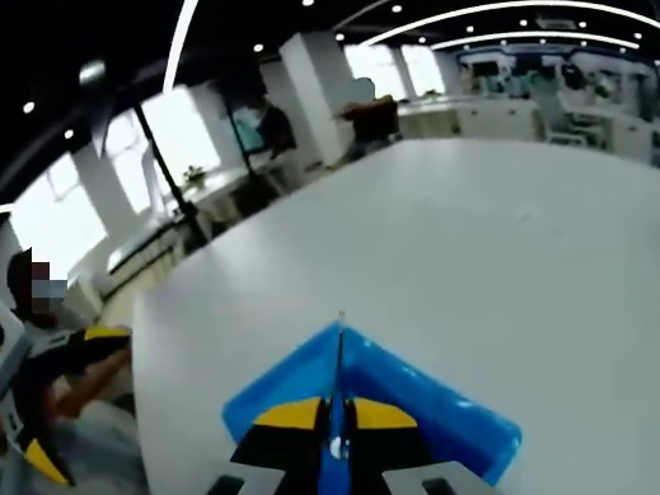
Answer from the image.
farther of the spot at pixel [478, 391] and the spot at pixel [497, 264]: the spot at pixel [497, 264]
3D dist the spot at pixel [214, 453] to the spot at pixel [555, 306]: 36.2 cm
the spot at pixel [216, 215]–the spot at pixel [478, 391] distance: 272.8 cm
the spot at pixel [555, 306] z-depth: 19.4 cm
the spot at pixel [214, 453] depth: 17.9 cm
the spot at pixel [216, 215] depth: 254.4 cm
nearest to cam (the spot at pixel [126, 116]|the spot at pixel [474, 351]): the spot at pixel [474, 351]
